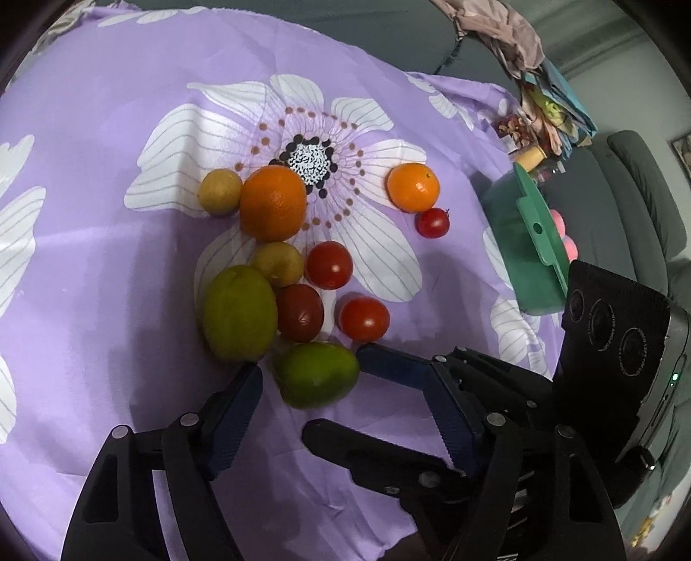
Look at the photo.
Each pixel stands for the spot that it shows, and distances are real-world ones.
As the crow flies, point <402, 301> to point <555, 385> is 12 centimetres.
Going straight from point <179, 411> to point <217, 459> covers 4 centimetres.
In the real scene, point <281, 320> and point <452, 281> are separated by 16 centimetres, point to point.
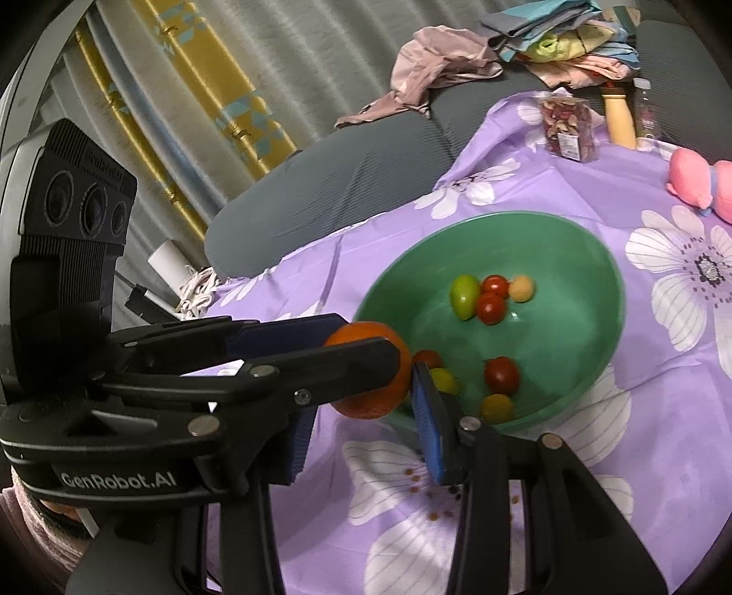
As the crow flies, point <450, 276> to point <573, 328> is 14 centimetres.
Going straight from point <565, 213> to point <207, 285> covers 96 centimetres.
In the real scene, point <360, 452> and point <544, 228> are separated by 24 centimetres, point to point.
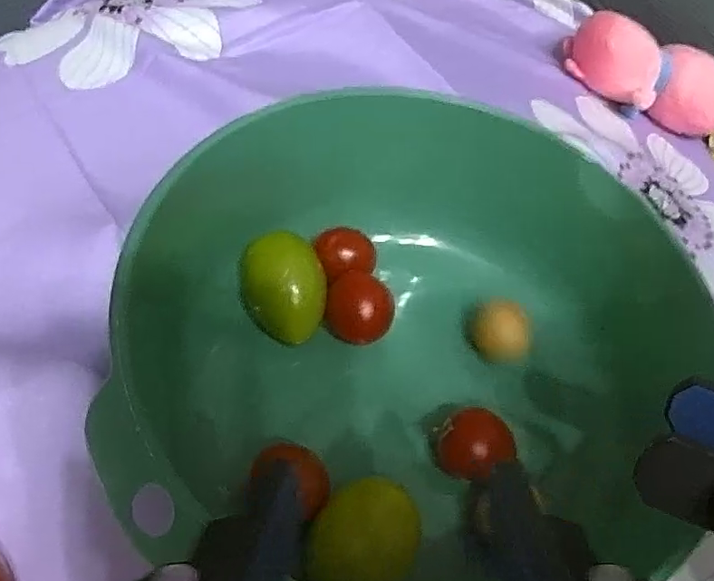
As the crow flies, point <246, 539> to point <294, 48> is 35 centimetres.
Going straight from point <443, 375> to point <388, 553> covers 9 centimetres.
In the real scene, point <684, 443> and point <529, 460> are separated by 12 centimetres, point to point.
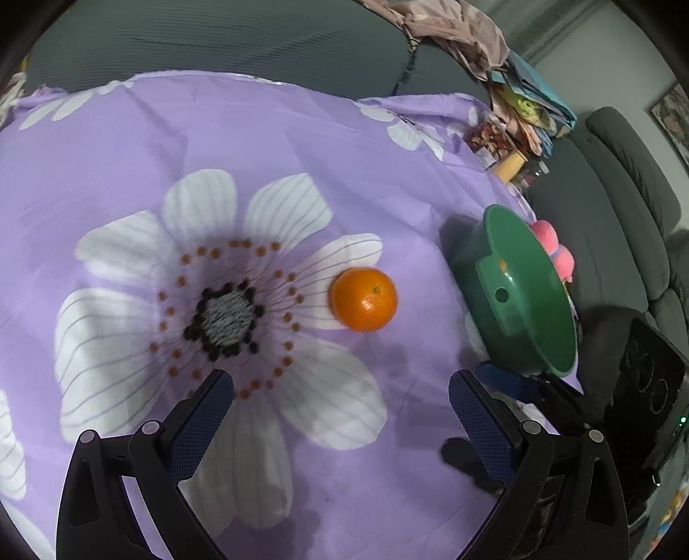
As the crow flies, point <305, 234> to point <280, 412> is 12 centimetres.
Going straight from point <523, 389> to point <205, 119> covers 39 centimetres.
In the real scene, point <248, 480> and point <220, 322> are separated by 10 centimetres, point to point.
